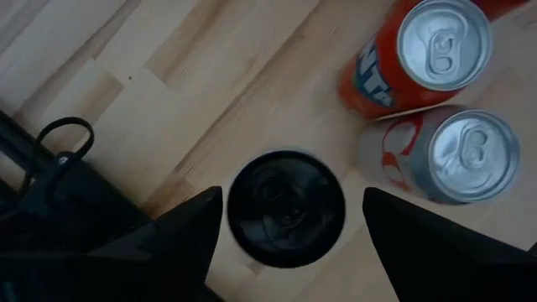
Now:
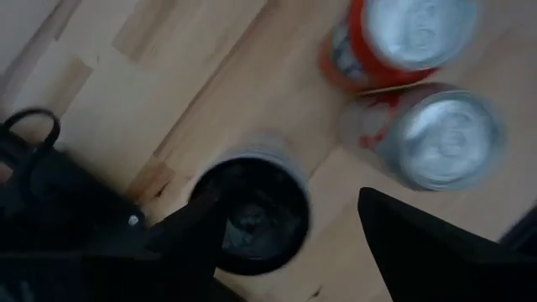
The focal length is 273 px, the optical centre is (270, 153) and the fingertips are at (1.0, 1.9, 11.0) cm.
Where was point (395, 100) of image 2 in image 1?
[419, 118]
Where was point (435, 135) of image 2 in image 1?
[459, 150]
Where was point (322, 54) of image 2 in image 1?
[343, 81]
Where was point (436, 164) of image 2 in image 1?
[462, 177]
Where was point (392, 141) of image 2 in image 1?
[419, 154]
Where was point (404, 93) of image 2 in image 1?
[427, 113]
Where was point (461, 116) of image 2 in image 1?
[480, 133]
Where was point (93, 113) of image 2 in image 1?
[121, 128]
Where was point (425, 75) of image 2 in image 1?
[448, 96]
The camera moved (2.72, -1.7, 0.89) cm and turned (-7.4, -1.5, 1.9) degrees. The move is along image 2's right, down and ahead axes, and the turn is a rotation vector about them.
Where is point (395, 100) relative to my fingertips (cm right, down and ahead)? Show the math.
In image 1: (419, 118)
Lens distortion: small
With the camera's turn undone = (419, 118) rotated by (7.4, 1.5, -1.9) degrees = (431, 75)
Parallax in x = 431 - 395 = 36 px
Pixels from centre = 431 - 270 = 161 px
Depth = (focal length · move right - pixels from centre · move ahead) / parallax = (273 · 2.72 - 161 · 0.89) / 36 = (742.56 - 143.29) / 36 = 599.27 / 36 = 16.6 cm
Right of the camera = (x - centre x) · depth / focal length = (395 - 270) · 16.6 / 273 = 7.6 cm
Down from the camera = (y - centre y) · depth / focal length = (100 - 153) · 16.6 / 273 = -3.2 cm
From the fingertips = (right, down, depth) - fingertips = (7.6, -3.2, 16.6) - (1.0, 1.9, 11.0) = (6.6, -5.1, 5.6) cm
Would the fingertips close on that exact spot? no
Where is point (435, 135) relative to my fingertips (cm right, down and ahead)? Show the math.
In image 1: (459, 150)
Lens distortion: small
With the camera's turn undone = (459, 150) rotated by (7.4, 1.5, -1.9) degrees = (471, 107)
Parallax in x = 471 - 435 = 36 px
Pixels from centre = 471 - 270 = 201 px
Depth = (focal length · move right - pixels from centre · move ahead) / parallax = (273 · 2.72 - 201 · 0.89) / 36 = (742.56 - 178.89) / 36 = 563.67 / 36 = 15.7 cm
Right of the camera = (x - centre x) · depth / focal length = (435 - 270) · 15.7 / 273 = 9.5 cm
Down from the camera = (y - centre y) · depth / focal length = (135 - 153) · 15.7 / 273 = -1.0 cm
From the fingertips = (right, down, depth) - fingertips = (9.5, -1.0, 15.7) - (1.0, 1.9, 11.0) = (8.5, -2.9, 4.7) cm
Would the fingertips close on that exact spot? no
